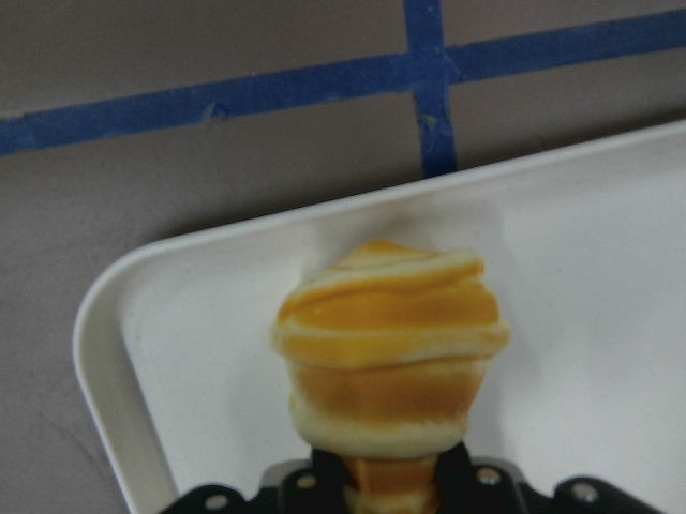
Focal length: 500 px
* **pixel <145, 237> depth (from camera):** 15 cm
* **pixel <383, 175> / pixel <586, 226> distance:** 6 cm
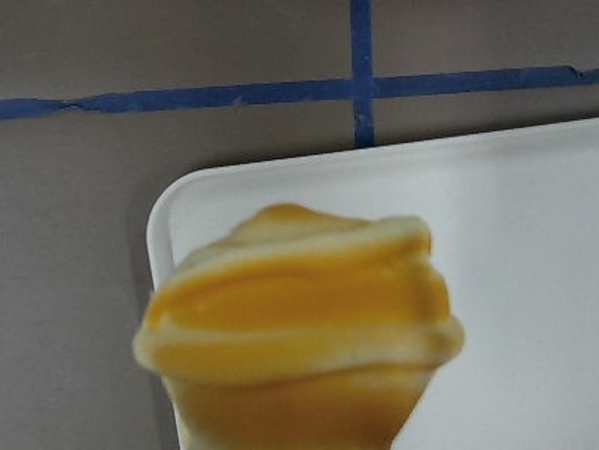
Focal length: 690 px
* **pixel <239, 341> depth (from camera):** 12 cm
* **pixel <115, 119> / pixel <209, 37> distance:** 6 cm
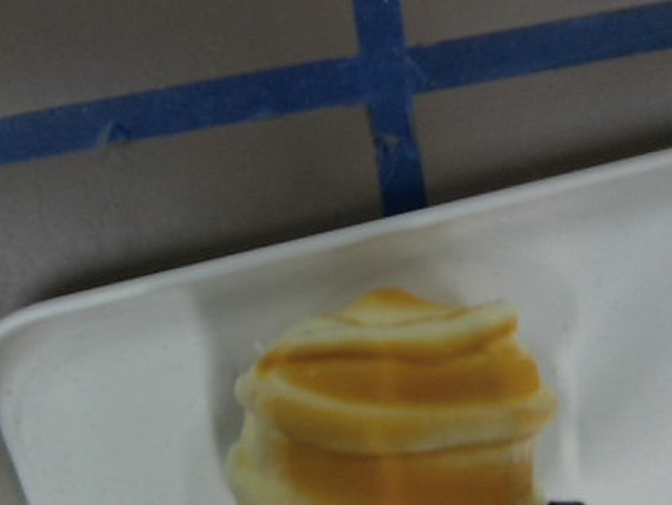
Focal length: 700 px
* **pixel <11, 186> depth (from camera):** 15 cm
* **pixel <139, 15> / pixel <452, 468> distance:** 11 cm
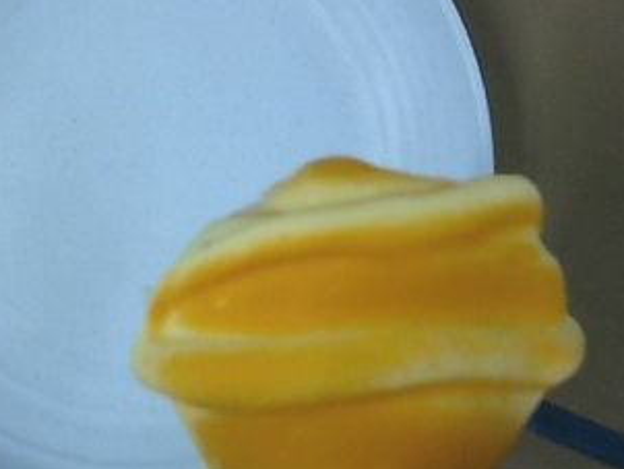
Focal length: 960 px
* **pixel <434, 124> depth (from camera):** 26 cm
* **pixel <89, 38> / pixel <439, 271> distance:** 19 cm
